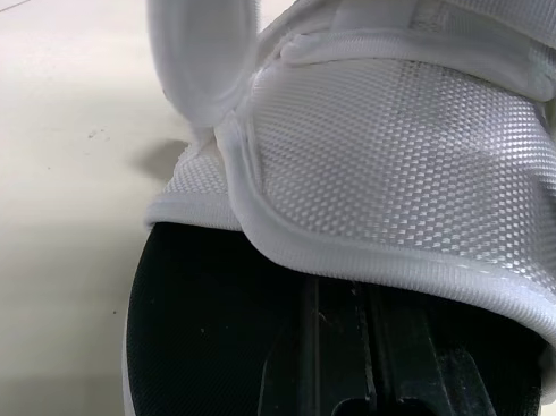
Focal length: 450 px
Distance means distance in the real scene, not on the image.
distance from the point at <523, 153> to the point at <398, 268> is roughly 4.0 centimetres
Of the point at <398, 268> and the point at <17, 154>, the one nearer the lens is the point at <398, 268>.
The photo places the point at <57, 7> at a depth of 27.1 centimetres.
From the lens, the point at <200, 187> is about 9.8 centimetres away.
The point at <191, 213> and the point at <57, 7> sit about 23.4 centimetres from each other.
